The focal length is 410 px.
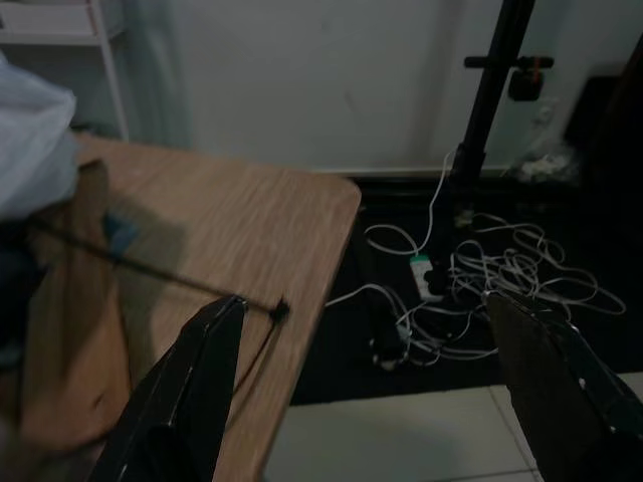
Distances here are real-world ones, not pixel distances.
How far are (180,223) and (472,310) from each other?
97.7 centimetres

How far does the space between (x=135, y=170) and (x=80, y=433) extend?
0.209 meters

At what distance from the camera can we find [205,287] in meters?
0.213

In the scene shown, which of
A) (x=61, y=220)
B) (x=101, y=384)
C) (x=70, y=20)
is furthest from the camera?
(x=70, y=20)

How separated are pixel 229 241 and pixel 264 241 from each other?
2.1 cm

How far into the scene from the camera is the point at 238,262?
9.10 inches

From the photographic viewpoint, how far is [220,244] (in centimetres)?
24.3

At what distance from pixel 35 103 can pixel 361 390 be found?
2.778ft

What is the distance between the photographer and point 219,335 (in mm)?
87

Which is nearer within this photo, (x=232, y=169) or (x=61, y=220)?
(x=61, y=220)

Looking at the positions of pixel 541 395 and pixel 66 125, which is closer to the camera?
pixel 541 395

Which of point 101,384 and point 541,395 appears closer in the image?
point 541,395

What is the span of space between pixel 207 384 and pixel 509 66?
4.252 feet

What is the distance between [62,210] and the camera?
0.188 metres

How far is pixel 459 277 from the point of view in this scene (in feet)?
3.868

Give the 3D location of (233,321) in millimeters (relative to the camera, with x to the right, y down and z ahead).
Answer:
(-22, 18, 96)

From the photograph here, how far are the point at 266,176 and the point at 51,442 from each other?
0.209 meters

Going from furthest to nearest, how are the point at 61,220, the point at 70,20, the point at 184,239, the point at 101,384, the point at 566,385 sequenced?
1. the point at 70,20
2. the point at 184,239
3. the point at 61,220
4. the point at 101,384
5. the point at 566,385

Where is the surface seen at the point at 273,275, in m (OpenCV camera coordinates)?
(-0.028, 0.018, 0.224)

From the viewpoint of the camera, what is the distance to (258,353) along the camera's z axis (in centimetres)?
18.4

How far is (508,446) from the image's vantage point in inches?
32.60

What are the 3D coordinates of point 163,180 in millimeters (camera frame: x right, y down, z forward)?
(-118, -46, 296)

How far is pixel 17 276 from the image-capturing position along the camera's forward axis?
15.8 centimetres
